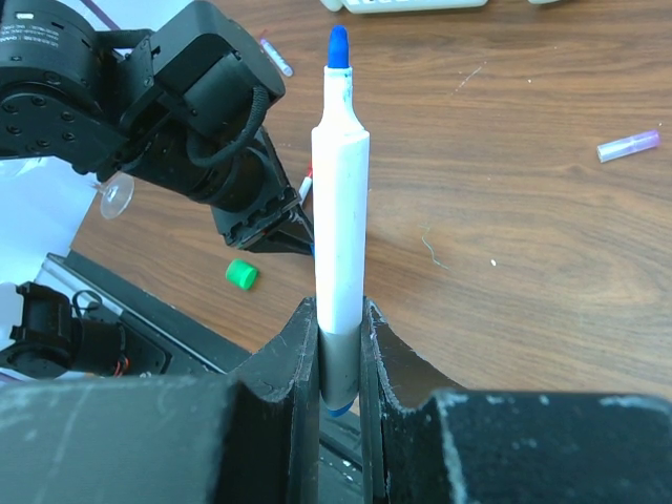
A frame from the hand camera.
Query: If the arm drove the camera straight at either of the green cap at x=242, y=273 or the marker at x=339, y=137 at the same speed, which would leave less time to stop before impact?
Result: the marker
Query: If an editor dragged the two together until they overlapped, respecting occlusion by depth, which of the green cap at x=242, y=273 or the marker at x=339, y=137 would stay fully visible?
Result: the marker
